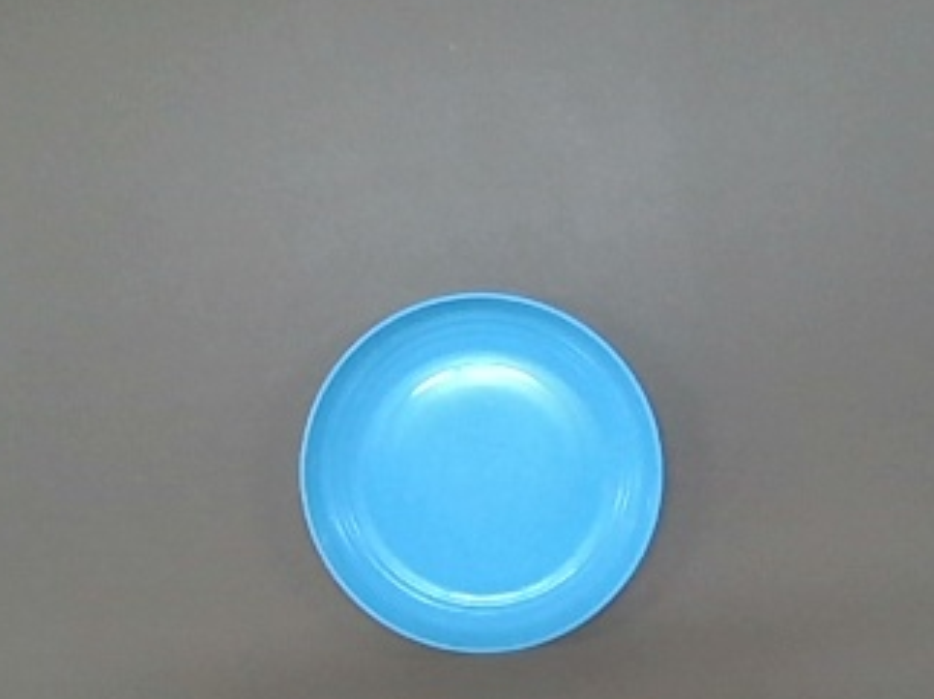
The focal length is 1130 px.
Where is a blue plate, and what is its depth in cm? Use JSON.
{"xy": [482, 471], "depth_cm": 62.9}
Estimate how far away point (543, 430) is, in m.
0.626
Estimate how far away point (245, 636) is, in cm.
64.9
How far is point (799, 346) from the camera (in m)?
0.622
